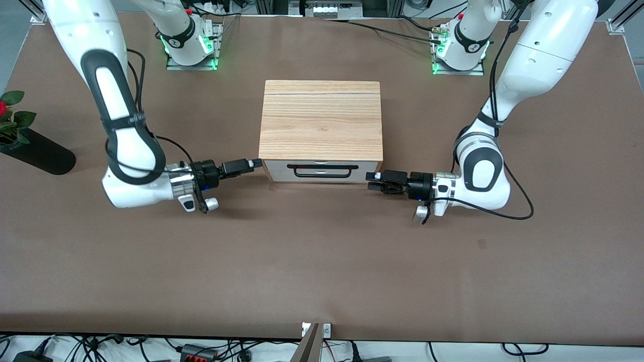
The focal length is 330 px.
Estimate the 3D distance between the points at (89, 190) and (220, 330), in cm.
65.1
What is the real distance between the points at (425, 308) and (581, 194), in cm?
66.2
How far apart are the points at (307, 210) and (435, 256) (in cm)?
43.2
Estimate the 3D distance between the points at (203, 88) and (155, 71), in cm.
21.1
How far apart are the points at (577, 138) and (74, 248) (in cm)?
173.9
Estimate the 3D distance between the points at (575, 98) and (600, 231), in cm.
49.7
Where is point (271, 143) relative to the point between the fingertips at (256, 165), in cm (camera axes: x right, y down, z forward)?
3.9, -6.4, 2.3
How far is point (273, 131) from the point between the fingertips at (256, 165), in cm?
11.1
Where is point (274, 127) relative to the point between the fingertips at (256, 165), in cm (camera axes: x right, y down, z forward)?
4.4, -10.9, 3.8
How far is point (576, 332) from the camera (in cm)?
96.4
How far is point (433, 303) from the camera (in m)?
0.991
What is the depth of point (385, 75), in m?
1.257
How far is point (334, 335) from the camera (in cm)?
95.0
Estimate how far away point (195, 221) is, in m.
1.070
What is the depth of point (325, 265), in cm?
102.9
